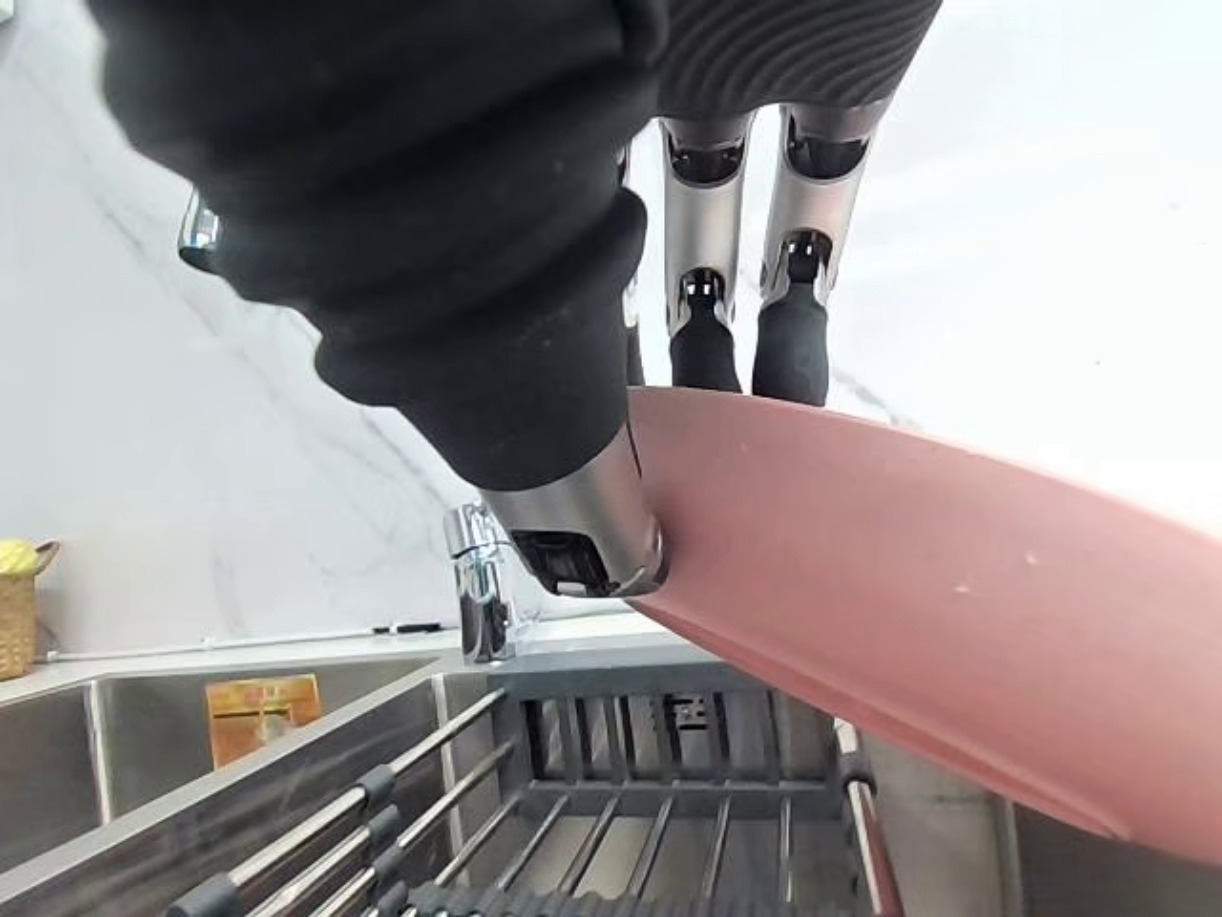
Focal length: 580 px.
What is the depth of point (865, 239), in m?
0.441
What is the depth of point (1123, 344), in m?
0.409
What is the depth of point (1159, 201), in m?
0.391
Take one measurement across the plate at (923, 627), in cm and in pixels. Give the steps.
True size ~ 5.0 cm
Opposite edges: (881, 737), (990, 457)
Size in pixels = sqrt((990 - 881)**2 + (737 - 457)**2) = 300 px
